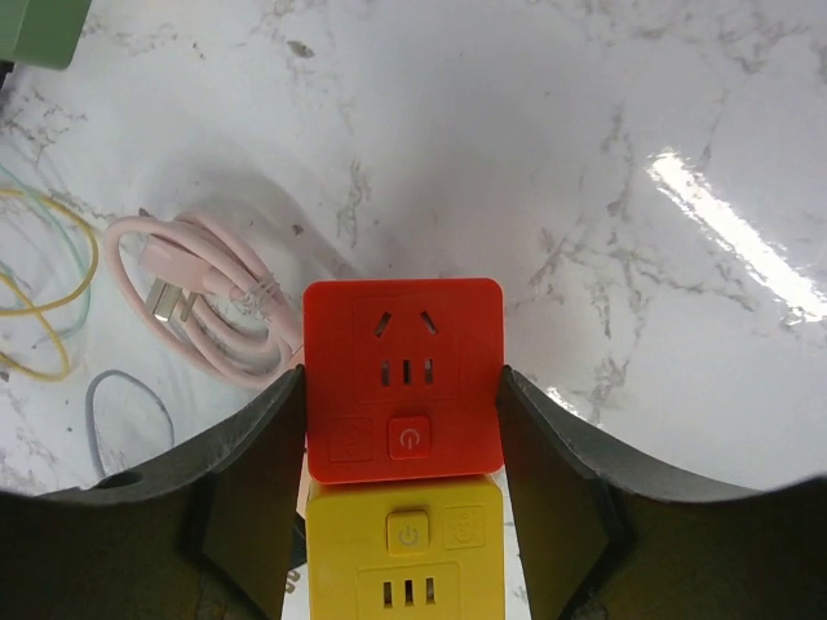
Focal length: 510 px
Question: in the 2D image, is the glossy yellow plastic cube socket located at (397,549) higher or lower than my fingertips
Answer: lower

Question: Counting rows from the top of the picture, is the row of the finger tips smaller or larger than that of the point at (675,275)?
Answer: larger

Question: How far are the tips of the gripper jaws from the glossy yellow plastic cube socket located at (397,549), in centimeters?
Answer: 4.9 cm

